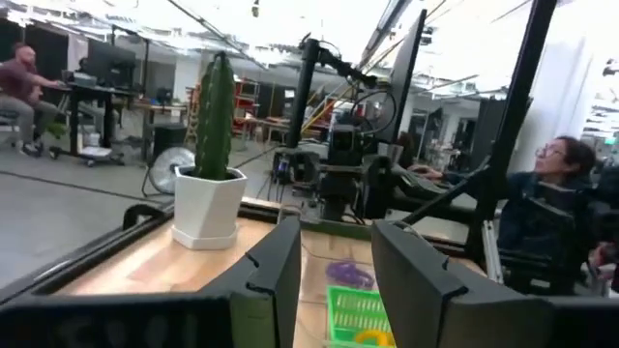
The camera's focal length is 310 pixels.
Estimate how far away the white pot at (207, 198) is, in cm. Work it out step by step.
Real size: about 11.7 cm
Edge pixels: (174, 206), (237, 210)
Apparent size = sqrt((237 - 174)^2 + (210 - 206)^2) = 63 px
Depth = focal length * real size / apparent size = 310 * 11.7 / 63 = 57.6 cm
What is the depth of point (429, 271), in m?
0.069
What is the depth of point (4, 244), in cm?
168.1
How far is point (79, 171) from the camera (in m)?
2.801
